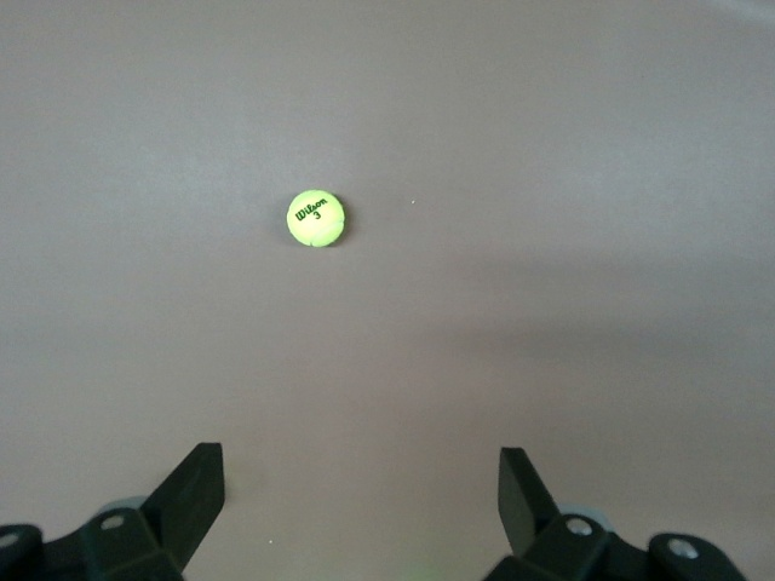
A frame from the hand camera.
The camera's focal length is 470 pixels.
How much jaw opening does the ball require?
70 millimeters.
